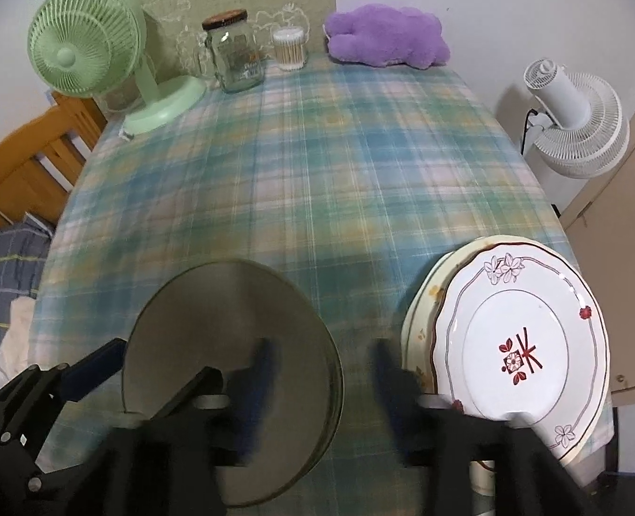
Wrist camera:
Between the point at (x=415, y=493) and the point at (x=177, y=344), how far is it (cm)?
around 20.4 centimetres
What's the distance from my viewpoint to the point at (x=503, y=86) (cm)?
around 52.7 centimetres
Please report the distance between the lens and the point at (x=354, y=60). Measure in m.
around 0.425 metres
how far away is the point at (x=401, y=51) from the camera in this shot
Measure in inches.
around 15.6 inches
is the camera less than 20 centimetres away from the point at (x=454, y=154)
no
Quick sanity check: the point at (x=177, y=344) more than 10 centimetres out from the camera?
yes
